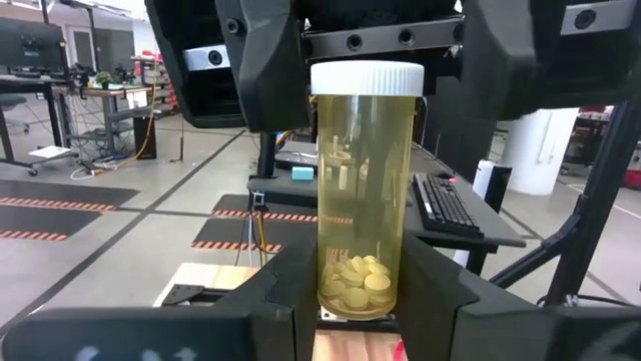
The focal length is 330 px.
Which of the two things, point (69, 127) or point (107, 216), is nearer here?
point (107, 216)

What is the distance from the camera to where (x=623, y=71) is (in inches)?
4.58

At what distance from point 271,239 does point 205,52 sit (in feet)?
7.78

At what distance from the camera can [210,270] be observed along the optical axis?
0.74 meters

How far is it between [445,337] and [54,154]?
4510 millimetres

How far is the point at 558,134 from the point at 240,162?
388.1cm

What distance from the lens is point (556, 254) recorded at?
21.95 inches

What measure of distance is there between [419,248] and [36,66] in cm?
450.9

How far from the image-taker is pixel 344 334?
593 mm

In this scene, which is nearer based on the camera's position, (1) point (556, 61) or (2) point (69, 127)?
(1) point (556, 61)

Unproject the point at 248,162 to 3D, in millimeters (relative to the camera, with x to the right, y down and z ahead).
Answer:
(-983, -271, 4287)

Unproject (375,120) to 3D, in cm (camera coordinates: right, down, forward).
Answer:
(1.1, -1.3, 6.9)

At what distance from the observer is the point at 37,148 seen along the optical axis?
11.804 feet

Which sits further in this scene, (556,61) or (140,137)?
(140,137)

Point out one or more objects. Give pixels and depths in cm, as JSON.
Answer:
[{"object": "upright yellow bottle", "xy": [365, 191], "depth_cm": 7.7}]

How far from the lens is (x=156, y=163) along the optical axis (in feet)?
12.82

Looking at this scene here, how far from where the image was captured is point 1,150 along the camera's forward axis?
3.38 meters

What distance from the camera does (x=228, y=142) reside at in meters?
5.12
